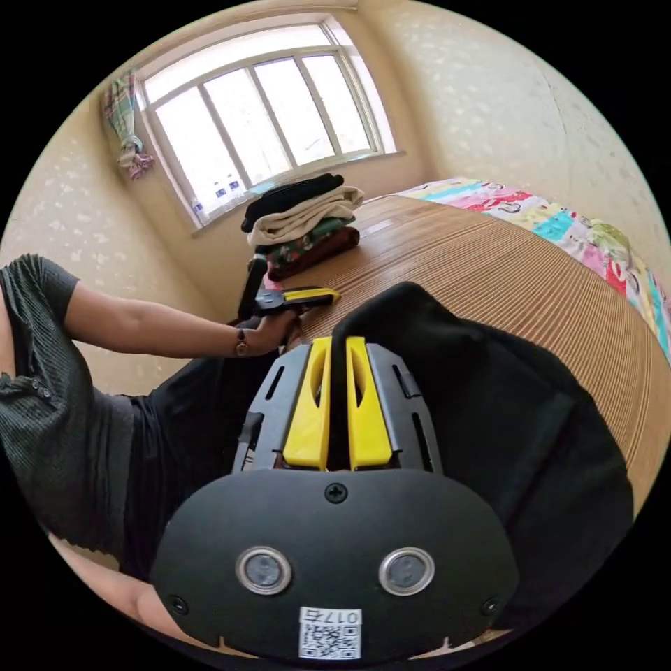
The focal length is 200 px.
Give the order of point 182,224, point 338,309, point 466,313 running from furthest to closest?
point 182,224, point 338,309, point 466,313

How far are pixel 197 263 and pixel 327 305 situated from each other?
149.8cm

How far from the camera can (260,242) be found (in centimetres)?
47.0

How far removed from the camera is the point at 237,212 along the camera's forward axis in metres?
1.189

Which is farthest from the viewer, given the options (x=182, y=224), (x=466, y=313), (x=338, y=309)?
(x=182, y=224)

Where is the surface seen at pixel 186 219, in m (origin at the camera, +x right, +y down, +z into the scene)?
(-1.140, -0.936, 1.063)

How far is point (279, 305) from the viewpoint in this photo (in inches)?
14.29

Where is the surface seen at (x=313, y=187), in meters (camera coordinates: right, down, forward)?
(-0.063, -0.432, 0.448)

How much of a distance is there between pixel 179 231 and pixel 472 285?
1.823 meters

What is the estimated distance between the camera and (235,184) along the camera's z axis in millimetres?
1096

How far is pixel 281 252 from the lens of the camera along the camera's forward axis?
51.2 cm

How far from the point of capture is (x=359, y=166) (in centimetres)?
121.7

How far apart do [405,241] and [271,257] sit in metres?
0.396

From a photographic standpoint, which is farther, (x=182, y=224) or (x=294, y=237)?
(x=182, y=224)

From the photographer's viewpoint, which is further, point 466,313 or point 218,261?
point 218,261

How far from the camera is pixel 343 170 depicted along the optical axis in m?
1.218

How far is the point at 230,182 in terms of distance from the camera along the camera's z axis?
1.070 m

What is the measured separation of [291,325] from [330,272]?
0.221m

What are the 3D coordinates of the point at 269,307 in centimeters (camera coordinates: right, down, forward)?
(-12.6, -6.6, 35.6)

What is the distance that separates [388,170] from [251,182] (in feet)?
3.722

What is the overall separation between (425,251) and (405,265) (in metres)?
0.083

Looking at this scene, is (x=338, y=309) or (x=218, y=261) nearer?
(x=338, y=309)

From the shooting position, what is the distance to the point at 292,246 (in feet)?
1.665
